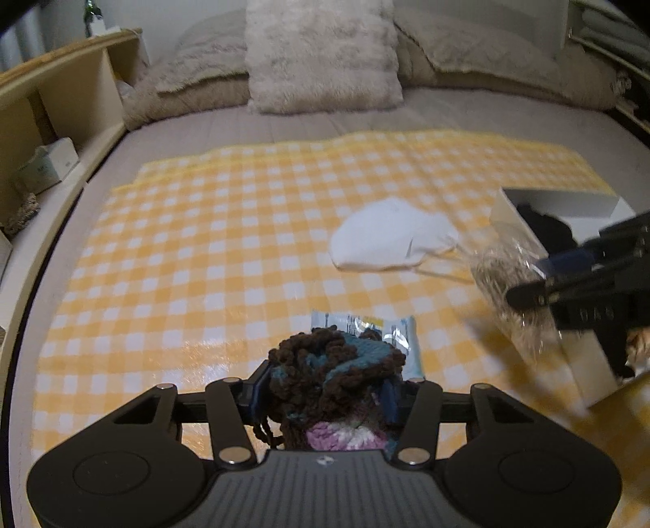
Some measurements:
the point at (81, 314) observed depth (millimeters):
255
farther from viewpoint the yellow checked cloth at (203, 252) vs the pillows at (320, 53):
pillows
depth gap the point at (386, 191) vs the point at (222, 386) (millimeters):
297
nearer item, the point at (480, 370) vs the point at (350, 348):
point at (350, 348)
